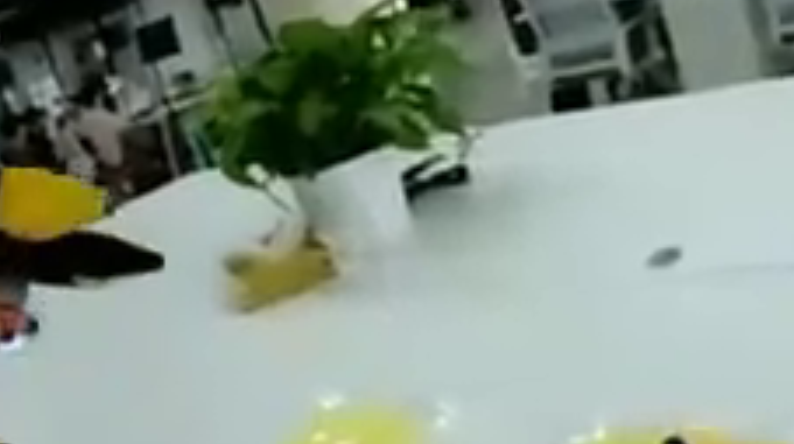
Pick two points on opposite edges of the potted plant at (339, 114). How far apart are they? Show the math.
True size: about 29.5 cm
Edge pixels: (288, 188), (413, 11)
Apparent size = sqrt((413 - 288)^2 + (188 - 11)^2) = 217 px
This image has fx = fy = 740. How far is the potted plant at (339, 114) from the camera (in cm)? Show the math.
Distance = focal length * true size / apparent size = 740 * 29.5 / 217 = 100.6 cm
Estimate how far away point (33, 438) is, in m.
0.73
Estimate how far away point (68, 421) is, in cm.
75.5
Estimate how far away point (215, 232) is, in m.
1.42
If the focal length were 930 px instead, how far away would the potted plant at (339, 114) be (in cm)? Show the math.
Distance = focal length * true size / apparent size = 930 * 29.5 / 217 = 126.4 cm
